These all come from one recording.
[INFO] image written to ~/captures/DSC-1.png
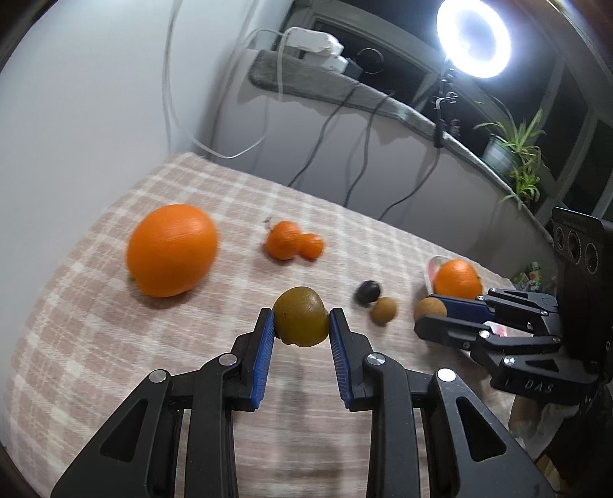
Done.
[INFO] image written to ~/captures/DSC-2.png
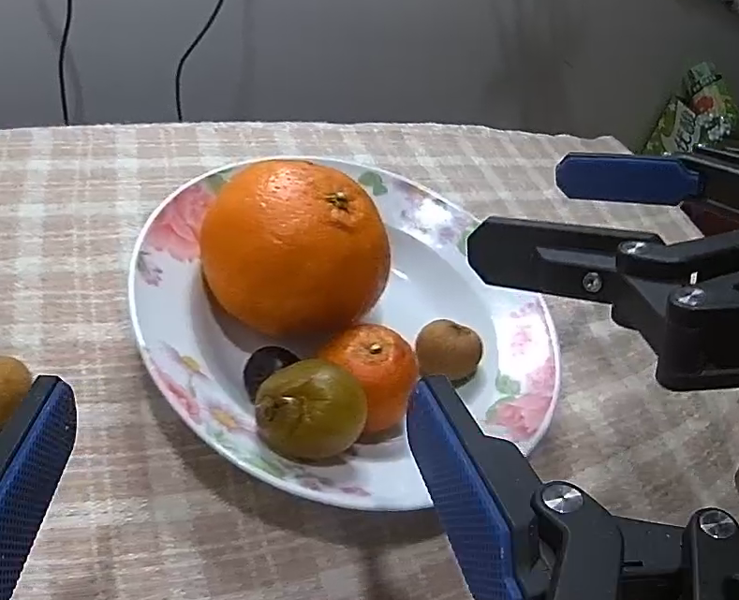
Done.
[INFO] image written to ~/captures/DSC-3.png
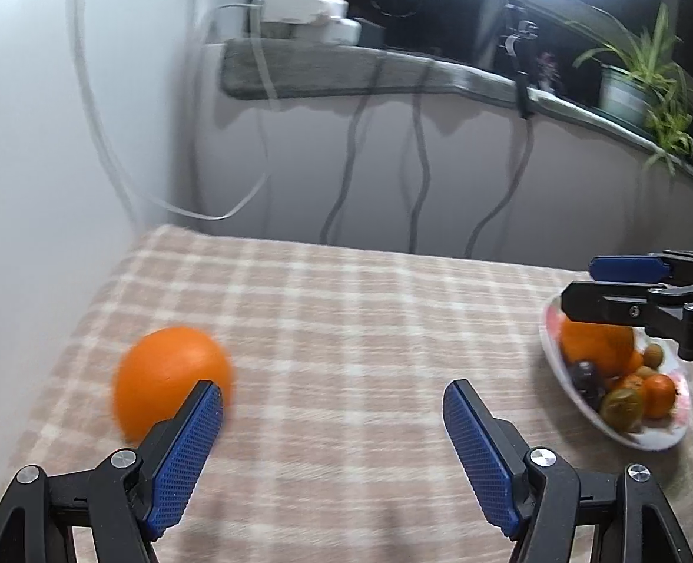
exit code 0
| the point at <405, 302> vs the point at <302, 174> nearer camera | point at <405, 302> |
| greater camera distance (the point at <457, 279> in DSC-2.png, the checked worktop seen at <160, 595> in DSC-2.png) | point at <457, 279> in DSC-2.png |
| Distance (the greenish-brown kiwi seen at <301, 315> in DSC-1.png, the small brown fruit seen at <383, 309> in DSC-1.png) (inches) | 5 |
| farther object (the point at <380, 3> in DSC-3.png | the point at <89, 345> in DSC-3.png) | point at <380, 3> in DSC-3.png |
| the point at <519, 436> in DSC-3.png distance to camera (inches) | 3 |
